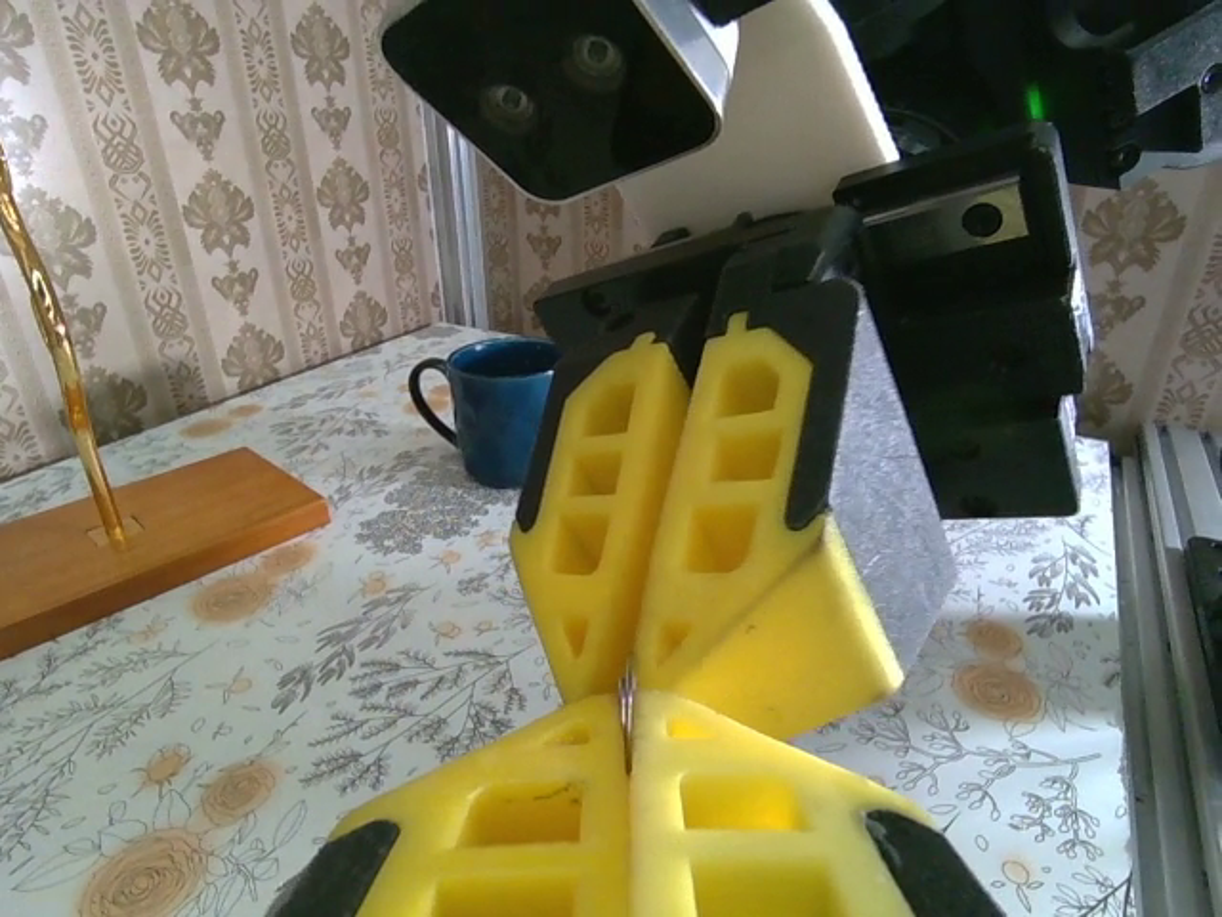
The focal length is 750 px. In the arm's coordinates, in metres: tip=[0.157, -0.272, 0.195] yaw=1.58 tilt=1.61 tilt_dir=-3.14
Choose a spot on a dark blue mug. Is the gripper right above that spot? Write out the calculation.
Dark blue mug: pixel (493, 449)
Where the gripper would land: below the image
Error right in the image ≈ -0.089 m
Error up in the image ≈ 0.397 m
Image right, in the arm's axes = (cos(yaw), sin(yaw)) = (cos(1.58), sin(1.58)) = (-0.009, 1.000)
Image up, in the arm's axes = (-sin(yaw), cos(yaw)) = (-1.000, -0.009)
Move = error right × image right + error up × image up = -0.089 × (-0.009, 1.000) + 0.397 × (-1.000, -0.009) = (-0.396, -0.093) m
Target = tip + move = (0.157, -0.272) + (-0.396, -0.093) = (-0.239, -0.365) m
Length of the move = √((-0.396)² + (-0.093)²) = 0.407 m
Lined up (within 0.02 m)? 0.407 ≥ 0.02, so no
